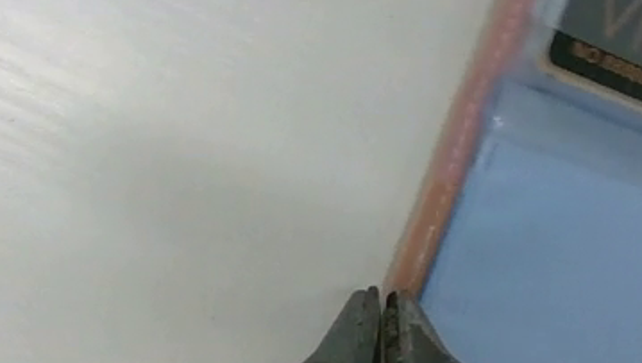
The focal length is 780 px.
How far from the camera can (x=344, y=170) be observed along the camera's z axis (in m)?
0.152

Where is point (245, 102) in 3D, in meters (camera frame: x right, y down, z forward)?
(-0.013, -0.014, 0.146)

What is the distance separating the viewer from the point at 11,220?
144 millimetres

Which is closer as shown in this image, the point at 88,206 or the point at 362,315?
the point at 362,315

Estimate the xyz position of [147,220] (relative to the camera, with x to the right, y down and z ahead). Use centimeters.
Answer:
(-3.2, 0.7, 14.8)

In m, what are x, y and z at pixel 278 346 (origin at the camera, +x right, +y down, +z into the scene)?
(-0.008, 0.034, 0.158)

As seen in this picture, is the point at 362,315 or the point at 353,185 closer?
the point at 362,315

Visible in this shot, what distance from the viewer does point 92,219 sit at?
0.479 feet

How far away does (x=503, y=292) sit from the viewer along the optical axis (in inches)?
6.02

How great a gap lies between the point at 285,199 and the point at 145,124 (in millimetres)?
29

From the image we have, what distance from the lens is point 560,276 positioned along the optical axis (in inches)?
6.04

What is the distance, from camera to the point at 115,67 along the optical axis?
5.52 inches

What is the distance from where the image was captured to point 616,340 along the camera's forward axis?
0.523 ft

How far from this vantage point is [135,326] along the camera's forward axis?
5.98 inches

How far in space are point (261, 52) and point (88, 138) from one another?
35 mm

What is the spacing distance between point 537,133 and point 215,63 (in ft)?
0.201

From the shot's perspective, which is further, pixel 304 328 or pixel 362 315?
pixel 304 328

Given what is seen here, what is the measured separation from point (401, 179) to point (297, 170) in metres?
0.021

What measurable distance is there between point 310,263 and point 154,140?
0.038m

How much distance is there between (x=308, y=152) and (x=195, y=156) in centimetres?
2.1

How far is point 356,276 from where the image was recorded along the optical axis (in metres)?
0.157
